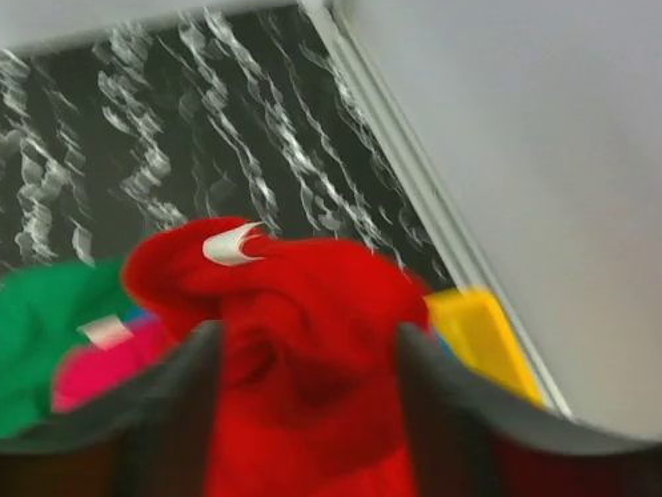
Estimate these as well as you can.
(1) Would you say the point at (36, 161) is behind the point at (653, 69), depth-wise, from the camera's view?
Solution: Yes.
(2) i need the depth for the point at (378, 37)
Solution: It's about 25.3 inches away.
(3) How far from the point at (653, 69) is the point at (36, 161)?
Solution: About 22.2 inches.
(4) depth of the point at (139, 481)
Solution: I'd estimate 3.3 inches.
